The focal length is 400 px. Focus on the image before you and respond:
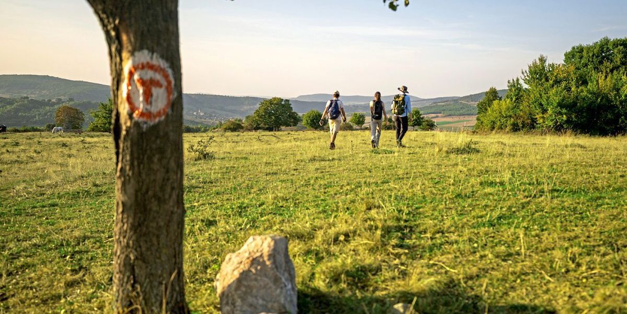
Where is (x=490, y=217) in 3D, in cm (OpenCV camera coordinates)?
(236, 81, 535)

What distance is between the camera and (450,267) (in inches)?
160

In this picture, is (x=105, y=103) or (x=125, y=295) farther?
(x=105, y=103)

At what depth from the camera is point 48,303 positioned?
4.23 m

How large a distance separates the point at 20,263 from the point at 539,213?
6.87m

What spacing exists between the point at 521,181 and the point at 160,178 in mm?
6234

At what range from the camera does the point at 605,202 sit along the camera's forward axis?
5688mm

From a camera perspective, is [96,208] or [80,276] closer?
[80,276]

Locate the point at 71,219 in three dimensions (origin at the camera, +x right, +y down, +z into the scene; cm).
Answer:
(-431, 111, 712)

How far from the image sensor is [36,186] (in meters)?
10.2

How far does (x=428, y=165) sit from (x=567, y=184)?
3244 mm

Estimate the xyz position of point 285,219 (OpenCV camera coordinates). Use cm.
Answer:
(-42, 95, 607)

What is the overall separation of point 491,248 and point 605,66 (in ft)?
165

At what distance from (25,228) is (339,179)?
579 cm

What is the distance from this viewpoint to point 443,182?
752 cm

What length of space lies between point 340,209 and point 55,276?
388cm

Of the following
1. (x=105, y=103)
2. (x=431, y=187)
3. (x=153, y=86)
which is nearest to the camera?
(x=153, y=86)

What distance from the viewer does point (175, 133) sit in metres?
3.19

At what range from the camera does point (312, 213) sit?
6.23m

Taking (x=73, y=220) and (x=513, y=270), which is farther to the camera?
(x=73, y=220)

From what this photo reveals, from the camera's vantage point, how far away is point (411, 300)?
138 inches

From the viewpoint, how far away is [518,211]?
549 cm

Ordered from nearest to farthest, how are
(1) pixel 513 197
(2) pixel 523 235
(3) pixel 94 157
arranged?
(2) pixel 523 235 < (1) pixel 513 197 < (3) pixel 94 157
